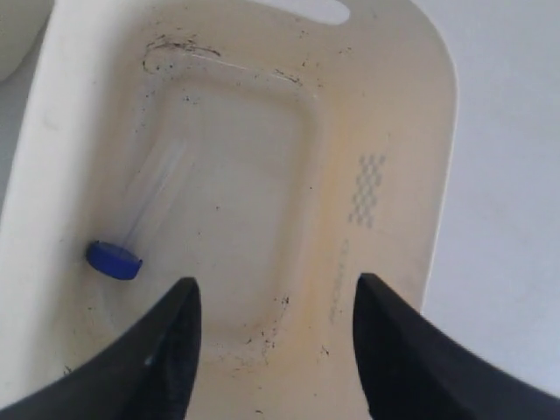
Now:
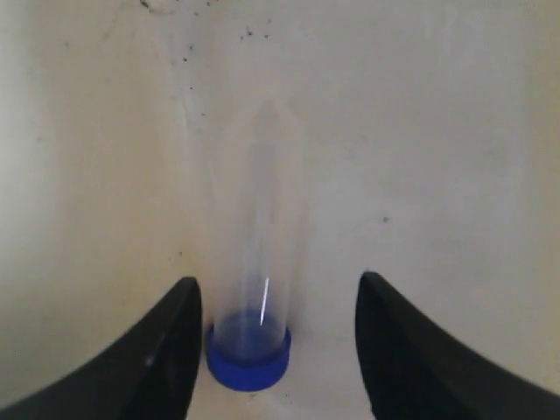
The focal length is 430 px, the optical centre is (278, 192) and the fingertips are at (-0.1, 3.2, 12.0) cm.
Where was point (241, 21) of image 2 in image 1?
[185, 92]
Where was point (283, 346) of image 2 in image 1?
[139, 262]
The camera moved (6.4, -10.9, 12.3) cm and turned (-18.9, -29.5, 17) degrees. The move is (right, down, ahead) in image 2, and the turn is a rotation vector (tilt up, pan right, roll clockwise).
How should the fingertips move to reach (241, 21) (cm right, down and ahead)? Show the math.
Match in image 1: (185, 92)
Lens distortion: small
Without the rotation = (185, 92) rotated by (18.9, 29.5, -17) degrees = (360, -76)
Shift in x = 360 - 241 = 119 px
Pixels from centre = 360 - 278 = 82 px
Depth = (focal length * move right - pixels from centre * move ahead) / shift = (430 * 6.4 - 82 * 12.3) / 119 = (2752 - 1008.6) / 119 = 1743.4 / 119 = 14.7 cm
Right of the camera = (x - centre x) * depth / focal length = (241 - 278) * 14.7 / 430 = -1.3 cm
Down from the camera = (y - centre y) * depth / focal length = (21 - 192) * 14.7 / 430 = -5.8 cm
Offset = (right, down, depth) - fingertips = (-1.3, -5.8, 14.7) - (-0.1, 3.2, 12.0) = (-1.2, -9.0, 2.7) cm
Between the fingers? no
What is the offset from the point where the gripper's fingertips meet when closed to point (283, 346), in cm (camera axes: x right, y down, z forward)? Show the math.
Match in image 1: (139, 262)
Lens distortion: small
Without the rotation = (139, 262) rotated by (18.9, 29.5, -17) degrees = (370, 121)
Shift in y = 121 - 346 = -225 px
Pixels from centre = 121 - 192 = -71 px
Depth = (focal length * move down - pixels from centre * move ahead) / shift = (430 * (-10.9) - (-71) * 12.3) / (-225) = (-4687 - (-873.3)) / (-225) = -3813.7 / (-225) = 16.9 cm
Right of the camera = (x - centre x) * depth / focal length = (283 - 278) * 16.9 / 430 = 0.2 cm
Down from the camera = (y - centre y) * depth / focal length = (346 - 192) * 16.9 / 430 = 6.1 cm
Offset = (right, down, depth) - fingertips = (0.2, 6.1, 16.9) - (-0.1, 3.2, 12.0) = (0.3, 2.9, 4.9) cm
Between the fingers? no
